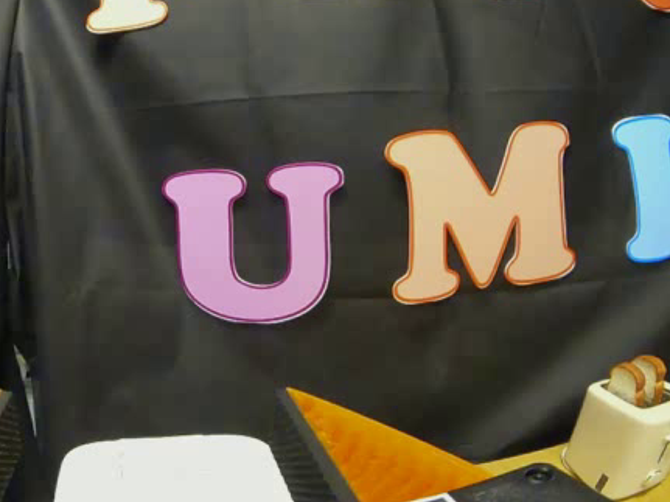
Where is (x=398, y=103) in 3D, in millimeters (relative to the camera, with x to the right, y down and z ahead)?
(122, -278, 829)

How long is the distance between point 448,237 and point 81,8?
2.850ft

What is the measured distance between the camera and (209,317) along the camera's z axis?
848mm

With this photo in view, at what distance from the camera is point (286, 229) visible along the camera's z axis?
0.841m

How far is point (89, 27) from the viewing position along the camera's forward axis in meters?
0.797

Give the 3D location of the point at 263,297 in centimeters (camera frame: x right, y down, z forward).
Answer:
(-11.9, 9.1, 84.7)

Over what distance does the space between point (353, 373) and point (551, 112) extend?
2.072 feet

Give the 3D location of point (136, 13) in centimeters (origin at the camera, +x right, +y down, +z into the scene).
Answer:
(-36.0, -52.8, 80.5)

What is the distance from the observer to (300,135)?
0.826m

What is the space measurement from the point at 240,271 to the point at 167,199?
0.640ft

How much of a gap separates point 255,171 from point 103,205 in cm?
28.5

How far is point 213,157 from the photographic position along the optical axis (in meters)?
0.837

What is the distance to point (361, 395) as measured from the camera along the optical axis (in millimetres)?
864

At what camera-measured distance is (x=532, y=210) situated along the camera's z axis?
0.850m

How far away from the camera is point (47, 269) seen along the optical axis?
761 millimetres

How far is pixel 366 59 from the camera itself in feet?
2.701

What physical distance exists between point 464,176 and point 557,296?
0.309m

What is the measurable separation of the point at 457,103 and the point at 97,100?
66.7 cm
